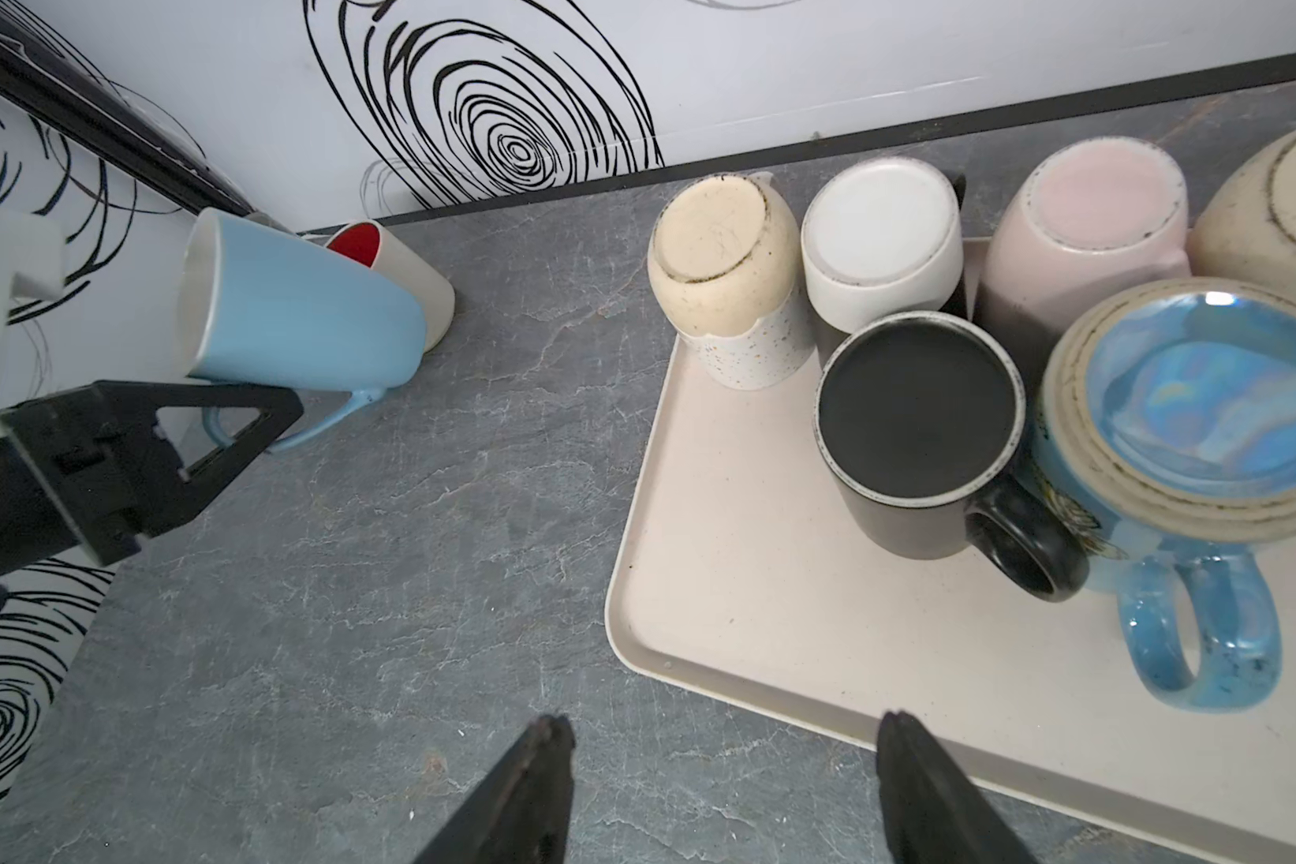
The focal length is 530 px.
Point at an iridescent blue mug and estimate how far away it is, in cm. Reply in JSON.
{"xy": [1206, 416], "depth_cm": 15.6}
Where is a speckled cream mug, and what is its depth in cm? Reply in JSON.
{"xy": [722, 255], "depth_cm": 27.1}
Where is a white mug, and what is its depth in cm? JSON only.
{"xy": [364, 241], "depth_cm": 44.8}
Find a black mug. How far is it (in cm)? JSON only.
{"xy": [922, 390], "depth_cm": 21.0}
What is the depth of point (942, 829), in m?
0.068
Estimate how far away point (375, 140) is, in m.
0.540
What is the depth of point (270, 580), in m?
0.453
